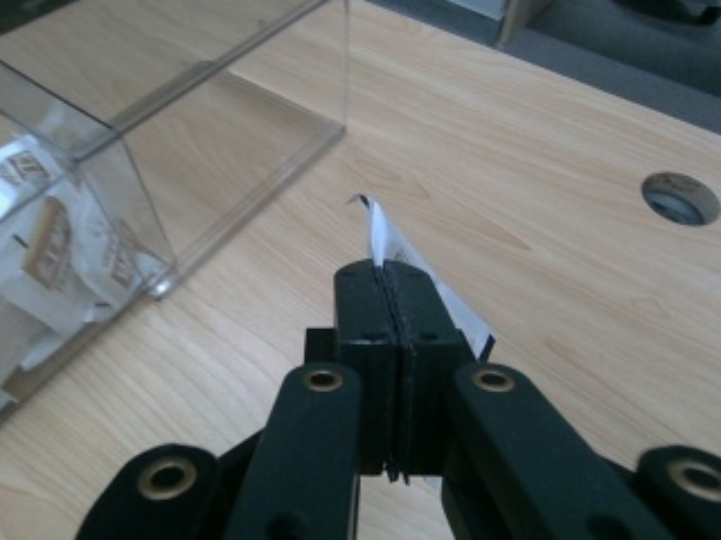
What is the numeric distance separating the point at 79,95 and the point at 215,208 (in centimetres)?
16.3

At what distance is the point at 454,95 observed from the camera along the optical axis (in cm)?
39.7

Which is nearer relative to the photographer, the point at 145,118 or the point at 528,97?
the point at 145,118

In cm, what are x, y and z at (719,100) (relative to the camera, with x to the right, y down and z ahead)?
(100.8, -47.8, 142.4)

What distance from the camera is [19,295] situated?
209 millimetres

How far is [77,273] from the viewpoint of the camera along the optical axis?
234 millimetres

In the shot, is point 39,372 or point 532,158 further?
point 532,158

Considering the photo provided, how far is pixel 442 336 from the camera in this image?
8.2cm

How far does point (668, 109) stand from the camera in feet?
4.566

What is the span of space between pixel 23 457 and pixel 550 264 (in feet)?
0.998

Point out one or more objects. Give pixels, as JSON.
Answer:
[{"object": "single white sachet", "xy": [397, 257]}]

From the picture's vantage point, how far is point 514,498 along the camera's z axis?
0.177 ft

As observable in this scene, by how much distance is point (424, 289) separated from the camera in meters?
0.100

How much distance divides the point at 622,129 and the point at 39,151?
395 mm

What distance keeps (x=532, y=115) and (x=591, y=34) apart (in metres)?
1.496

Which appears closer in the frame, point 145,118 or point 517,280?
point 145,118

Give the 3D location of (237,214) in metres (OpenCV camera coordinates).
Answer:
(-0.081, -0.036, 0.316)

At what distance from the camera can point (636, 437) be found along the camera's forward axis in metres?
0.245
